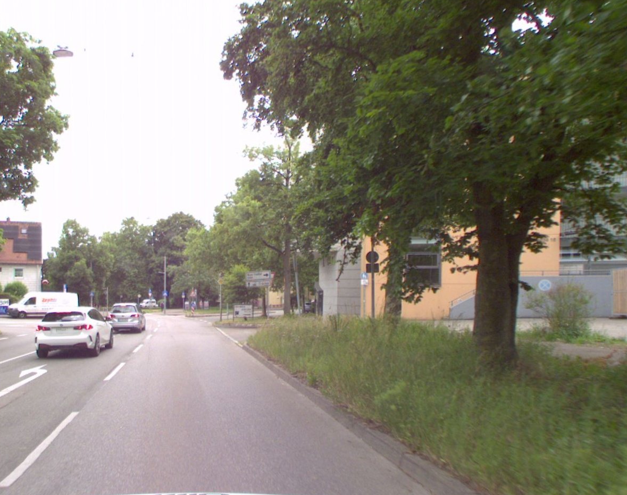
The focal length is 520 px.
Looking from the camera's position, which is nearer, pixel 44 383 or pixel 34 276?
pixel 44 383

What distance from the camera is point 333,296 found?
123 feet

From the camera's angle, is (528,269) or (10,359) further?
(528,269)

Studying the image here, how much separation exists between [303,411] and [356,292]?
95.2ft

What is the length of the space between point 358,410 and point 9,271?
62.4 m

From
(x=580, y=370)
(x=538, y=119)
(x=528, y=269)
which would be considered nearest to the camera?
(x=538, y=119)

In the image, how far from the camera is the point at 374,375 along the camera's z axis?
6.13m

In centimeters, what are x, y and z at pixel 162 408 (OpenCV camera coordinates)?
(-220, 230, 706)

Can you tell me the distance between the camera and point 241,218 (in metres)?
30.3

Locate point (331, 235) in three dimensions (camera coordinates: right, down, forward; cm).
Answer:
(19, -19, 936)

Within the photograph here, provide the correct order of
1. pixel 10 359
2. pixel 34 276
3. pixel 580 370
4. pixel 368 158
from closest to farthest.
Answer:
pixel 368 158 < pixel 580 370 < pixel 10 359 < pixel 34 276

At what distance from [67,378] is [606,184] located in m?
10.0

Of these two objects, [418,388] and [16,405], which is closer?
[418,388]

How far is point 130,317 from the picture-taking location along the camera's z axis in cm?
2442

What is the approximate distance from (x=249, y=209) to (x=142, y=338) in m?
8.99

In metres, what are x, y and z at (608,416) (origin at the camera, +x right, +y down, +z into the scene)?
(2.67, 1.62, 5.66)

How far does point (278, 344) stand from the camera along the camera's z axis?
12.6 metres

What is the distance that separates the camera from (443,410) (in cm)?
521

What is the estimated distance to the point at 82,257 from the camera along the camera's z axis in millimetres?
64500

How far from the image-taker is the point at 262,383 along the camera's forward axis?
31.9 feet

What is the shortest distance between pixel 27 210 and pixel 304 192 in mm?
12504

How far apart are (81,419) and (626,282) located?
83.7 ft

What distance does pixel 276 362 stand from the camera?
1177 cm
